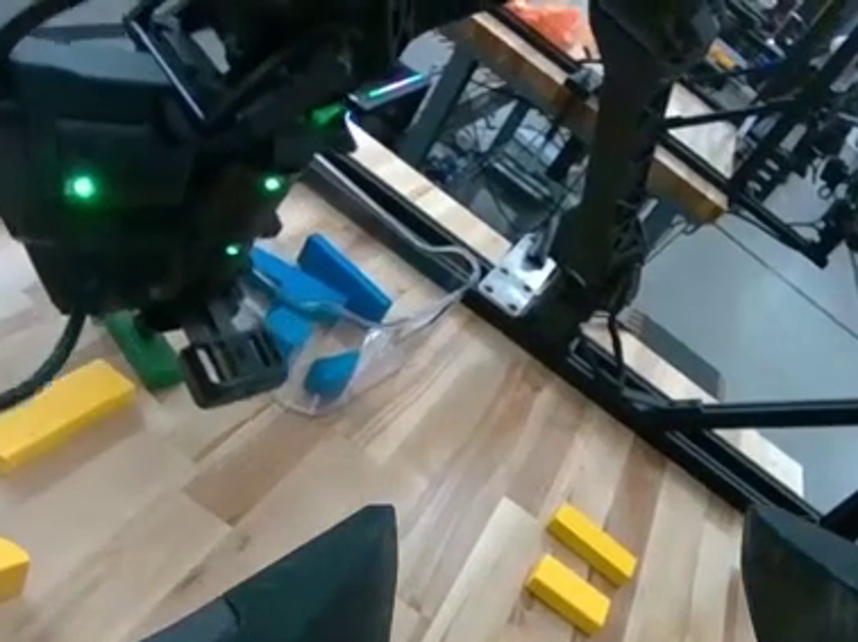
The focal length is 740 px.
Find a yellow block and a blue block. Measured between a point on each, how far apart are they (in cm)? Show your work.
Yellow block: at (10, 438), depth ≈ 37.5 cm
Blue block: at (327, 264), depth ≈ 60.6 cm
Difference in the image plane ≈ 17.3 cm
Depth difference = 60.6 − 37.5 = 23.1 cm
Total distance = √(difference in the image plane² + depth difference²) = √(17.3² + 23.1²) = 28.9 cm
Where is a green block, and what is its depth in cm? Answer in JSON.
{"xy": [150, 355], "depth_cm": 46.4}
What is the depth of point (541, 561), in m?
0.530
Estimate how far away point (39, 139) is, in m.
0.261
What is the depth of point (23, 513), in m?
0.368
